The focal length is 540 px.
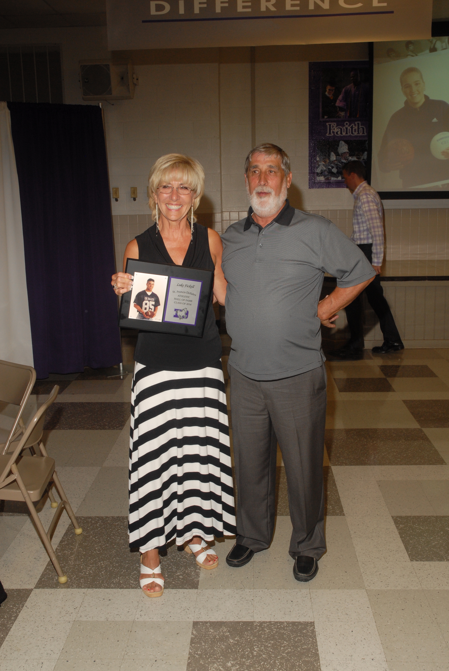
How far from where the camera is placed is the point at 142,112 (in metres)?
6.18

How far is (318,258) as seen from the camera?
76.5 inches

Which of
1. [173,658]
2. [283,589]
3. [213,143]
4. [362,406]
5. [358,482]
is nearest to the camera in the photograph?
[173,658]

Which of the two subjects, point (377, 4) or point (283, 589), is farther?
point (377, 4)

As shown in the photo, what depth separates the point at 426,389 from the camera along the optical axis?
14.4 feet

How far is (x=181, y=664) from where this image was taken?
1.75 meters

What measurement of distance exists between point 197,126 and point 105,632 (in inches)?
217

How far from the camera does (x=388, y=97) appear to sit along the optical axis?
20.4 ft

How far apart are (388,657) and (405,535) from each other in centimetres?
75

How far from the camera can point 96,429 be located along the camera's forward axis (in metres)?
3.68

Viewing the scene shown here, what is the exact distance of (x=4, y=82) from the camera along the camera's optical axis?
6.04m

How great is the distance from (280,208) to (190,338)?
0.59 meters

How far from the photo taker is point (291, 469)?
2.09 metres

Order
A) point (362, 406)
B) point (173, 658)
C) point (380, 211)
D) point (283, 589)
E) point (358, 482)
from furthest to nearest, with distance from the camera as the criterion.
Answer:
point (380, 211) → point (362, 406) → point (358, 482) → point (283, 589) → point (173, 658)

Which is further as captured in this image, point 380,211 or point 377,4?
point 380,211

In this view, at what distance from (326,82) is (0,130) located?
147 inches

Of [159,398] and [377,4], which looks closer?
[159,398]

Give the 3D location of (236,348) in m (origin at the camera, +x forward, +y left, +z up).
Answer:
(2.08, -0.05, -0.05)

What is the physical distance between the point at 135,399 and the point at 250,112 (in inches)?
202

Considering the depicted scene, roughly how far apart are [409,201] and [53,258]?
4.23 meters

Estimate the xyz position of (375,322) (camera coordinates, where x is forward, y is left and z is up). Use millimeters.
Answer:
(5801, -1639, 146)

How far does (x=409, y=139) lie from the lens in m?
6.34

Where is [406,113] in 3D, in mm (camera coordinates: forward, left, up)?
(6262, -2131, 2593)
